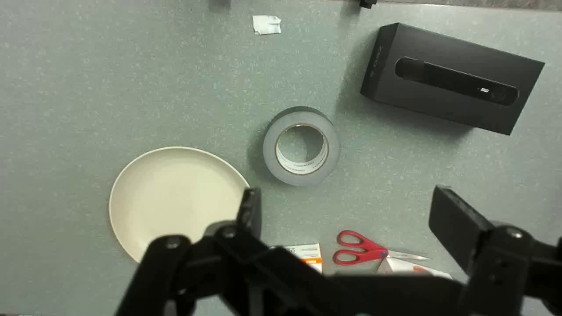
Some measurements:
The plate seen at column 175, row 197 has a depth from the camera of 559 millimetres.
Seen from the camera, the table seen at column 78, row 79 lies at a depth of 500 millimetres.
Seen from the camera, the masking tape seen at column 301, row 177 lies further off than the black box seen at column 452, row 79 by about 82 millimetres.
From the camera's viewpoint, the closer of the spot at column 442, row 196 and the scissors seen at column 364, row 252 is the spot at column 442, row 196.
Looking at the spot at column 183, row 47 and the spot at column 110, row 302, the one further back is the spot at column 110, row 302.
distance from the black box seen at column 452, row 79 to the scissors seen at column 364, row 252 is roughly 336 millimetres
